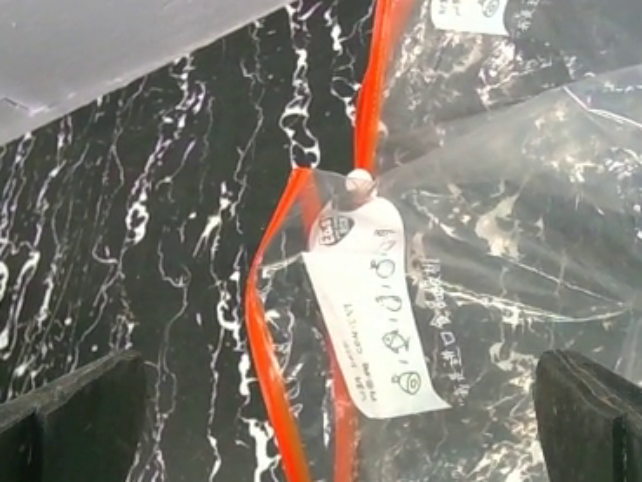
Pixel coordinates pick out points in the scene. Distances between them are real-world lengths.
[request] How much distance lies between the point at [187, 200] and the point at [42, 2], point to point?
[reply] approximately 0.243 m
[request] Please give distance of the point at [407, 401] from the point at [96, 268].
[reply] approximately 0.354 m
[request] Which is farther from the spot the photo was taken from, the point at [195, 206] or the point at [42, 2]?
[reply] the point at [42, 2]
[request] Is the separation between the point at [187, 200] and the camera under 0.4 m?
[reply] nope
[request] the point at [439, 117] further from lens than the point at [96, 268]
[reply] nope
[request] The point at [253, 441] is how far from the camera?
[reply] approximately 0.412 m
[request] Quick one: depth of the point at [407, 401]?
[reply] approximately 0.309 m
